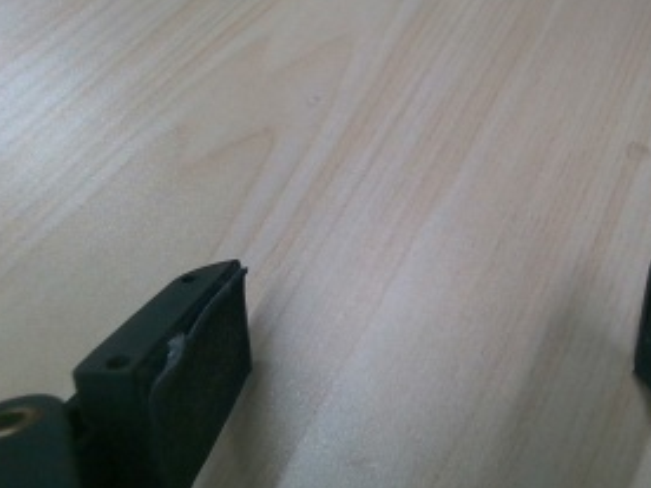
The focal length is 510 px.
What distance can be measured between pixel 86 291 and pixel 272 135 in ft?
0.19

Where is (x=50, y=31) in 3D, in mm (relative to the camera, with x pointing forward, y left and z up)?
(166, 81, 63)

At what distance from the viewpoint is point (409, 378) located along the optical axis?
0.10 m

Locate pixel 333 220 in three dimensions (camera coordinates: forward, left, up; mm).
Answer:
(121, -2, 5)

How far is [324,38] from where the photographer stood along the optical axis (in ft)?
0.50

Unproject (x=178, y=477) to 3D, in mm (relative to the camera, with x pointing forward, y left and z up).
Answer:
(64, 18, -29)

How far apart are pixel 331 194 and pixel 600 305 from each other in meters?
0.07

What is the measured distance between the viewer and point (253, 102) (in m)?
0.14

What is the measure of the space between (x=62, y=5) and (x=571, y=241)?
6.59 inches

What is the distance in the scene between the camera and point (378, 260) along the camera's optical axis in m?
0.11

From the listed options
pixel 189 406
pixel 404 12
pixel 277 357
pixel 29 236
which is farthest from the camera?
pixel 404 12

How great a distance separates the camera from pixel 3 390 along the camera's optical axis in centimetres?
11.0

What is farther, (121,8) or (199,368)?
(121,8)

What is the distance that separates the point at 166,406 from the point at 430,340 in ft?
0.19

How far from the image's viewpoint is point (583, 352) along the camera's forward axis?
0.321 feet

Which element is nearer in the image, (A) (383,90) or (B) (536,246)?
(B) (536,246)

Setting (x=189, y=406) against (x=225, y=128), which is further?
(x=225, y=128)

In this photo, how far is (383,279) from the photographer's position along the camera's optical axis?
0.11m

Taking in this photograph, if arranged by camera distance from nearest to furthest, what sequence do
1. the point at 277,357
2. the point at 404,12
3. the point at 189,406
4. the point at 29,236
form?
the point at 189,406
the point at 277,357
the point at 29,236
the point at 404,12

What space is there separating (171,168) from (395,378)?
0.08 metres

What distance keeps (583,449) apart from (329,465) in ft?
0.16

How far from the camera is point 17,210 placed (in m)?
0.13

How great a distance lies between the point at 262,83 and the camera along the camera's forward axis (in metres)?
0.15
